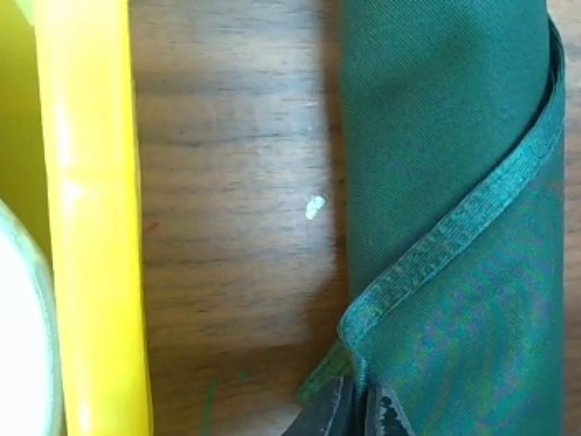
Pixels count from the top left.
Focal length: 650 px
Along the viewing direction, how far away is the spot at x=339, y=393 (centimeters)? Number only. 13.0
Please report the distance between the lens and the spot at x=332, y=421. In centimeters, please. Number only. 11.1
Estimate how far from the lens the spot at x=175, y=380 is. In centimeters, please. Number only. 16.7
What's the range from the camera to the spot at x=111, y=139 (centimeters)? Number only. 10.1
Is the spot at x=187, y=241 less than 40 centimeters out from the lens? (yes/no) Yes.
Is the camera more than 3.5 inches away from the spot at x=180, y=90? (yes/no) Yes.
